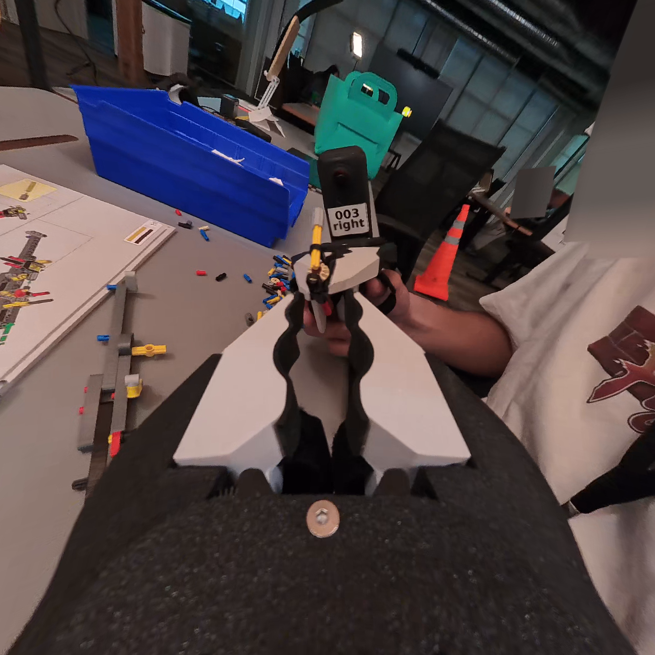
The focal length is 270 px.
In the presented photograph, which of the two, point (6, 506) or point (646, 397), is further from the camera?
point (646, 397)

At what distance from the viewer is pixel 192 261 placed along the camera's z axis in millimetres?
349

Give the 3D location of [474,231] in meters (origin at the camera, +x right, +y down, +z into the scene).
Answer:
(2.096, -1.371, 3.922)

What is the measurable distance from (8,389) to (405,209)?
1.316 meters

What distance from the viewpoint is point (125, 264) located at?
294 millimetres

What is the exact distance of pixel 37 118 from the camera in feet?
1.460

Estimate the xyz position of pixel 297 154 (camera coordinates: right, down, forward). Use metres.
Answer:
(-0.113, -0.666, 1.055)

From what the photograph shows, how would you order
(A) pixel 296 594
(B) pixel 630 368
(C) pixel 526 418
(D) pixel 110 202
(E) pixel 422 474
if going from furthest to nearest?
(D) pixel 110 202
(C) pixel 526 418
(B) pixel 630 368
(E) pixel 422 474
(A) pixel 296 594

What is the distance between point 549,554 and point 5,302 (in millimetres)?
341

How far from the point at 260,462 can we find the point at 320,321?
15.2 centimetres

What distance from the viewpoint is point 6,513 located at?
0.472 ft

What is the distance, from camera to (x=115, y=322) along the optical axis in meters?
0.235

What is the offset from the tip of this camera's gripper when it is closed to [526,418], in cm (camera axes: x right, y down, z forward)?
(19.7, 10.5, 11.9)

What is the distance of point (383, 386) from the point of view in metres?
0.083

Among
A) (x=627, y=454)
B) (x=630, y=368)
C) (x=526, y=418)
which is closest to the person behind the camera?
(x=627, y=454)

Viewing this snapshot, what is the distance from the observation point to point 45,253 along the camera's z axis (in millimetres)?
265

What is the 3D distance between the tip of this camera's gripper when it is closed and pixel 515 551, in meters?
0.123

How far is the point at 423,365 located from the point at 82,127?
0.717 metres

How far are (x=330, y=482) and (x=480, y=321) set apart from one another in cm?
30.8

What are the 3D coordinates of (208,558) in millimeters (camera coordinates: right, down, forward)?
(-19, 38, 45)

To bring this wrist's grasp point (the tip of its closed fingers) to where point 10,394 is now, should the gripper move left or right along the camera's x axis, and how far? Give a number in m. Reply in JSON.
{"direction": "left", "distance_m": 0.207}

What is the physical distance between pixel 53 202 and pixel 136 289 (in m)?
0.174

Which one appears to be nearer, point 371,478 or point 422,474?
point 422,474

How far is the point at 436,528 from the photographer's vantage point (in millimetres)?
48

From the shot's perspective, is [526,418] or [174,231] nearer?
[526,418]

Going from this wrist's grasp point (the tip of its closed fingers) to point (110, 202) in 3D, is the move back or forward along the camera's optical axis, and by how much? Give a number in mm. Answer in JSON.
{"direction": "forward", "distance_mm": 213}

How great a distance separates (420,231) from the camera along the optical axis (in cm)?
111.7
